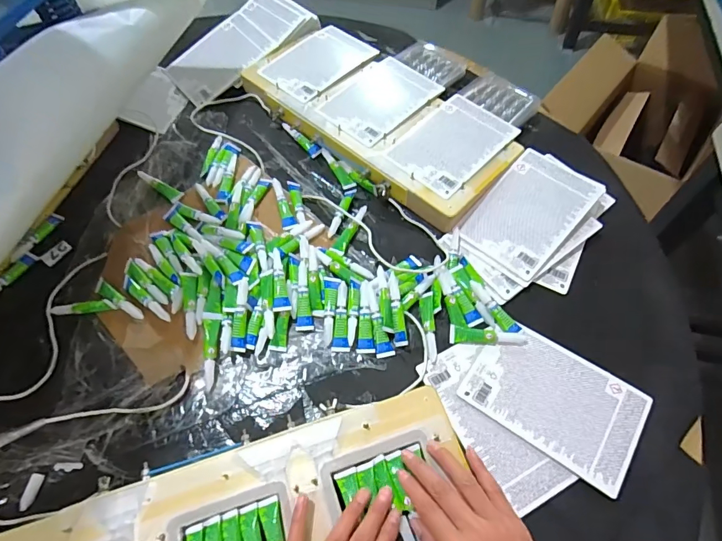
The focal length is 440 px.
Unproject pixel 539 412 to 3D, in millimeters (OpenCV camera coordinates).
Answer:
(182, 146, 446)

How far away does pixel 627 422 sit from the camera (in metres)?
0.44

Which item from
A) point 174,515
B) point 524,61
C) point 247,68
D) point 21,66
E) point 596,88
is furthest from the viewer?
point 524,61

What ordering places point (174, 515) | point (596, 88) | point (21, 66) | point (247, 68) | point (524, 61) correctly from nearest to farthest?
point (174, 515)
point (21, 66)
point (247, 68)
point (596, 88)
point (524, 61)

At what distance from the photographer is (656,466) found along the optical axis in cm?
41.8

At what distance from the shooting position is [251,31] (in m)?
0.72

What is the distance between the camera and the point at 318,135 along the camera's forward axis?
63.4cm

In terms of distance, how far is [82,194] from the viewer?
60.9cm

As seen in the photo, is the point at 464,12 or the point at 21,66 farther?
the point at 464,12

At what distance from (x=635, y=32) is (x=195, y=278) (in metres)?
2.32

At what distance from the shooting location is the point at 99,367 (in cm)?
48.4

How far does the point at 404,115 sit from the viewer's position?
2.047 feet

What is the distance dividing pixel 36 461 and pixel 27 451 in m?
0.01

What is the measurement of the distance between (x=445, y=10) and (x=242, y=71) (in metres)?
1.86

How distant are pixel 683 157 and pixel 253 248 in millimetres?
1166

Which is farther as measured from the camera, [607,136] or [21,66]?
[607,136]

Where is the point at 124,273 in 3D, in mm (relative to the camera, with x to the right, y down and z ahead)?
(-287, 4, 529)

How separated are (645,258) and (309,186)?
44.6cm

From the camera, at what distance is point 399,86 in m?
0.66

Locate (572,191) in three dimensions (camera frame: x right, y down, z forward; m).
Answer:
(0.272, -0.102, 0.560)

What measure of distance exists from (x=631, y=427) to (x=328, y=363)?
31.7cm

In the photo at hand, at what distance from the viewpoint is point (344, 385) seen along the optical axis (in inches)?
18.73

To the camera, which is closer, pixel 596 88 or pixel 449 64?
pixel 449 64
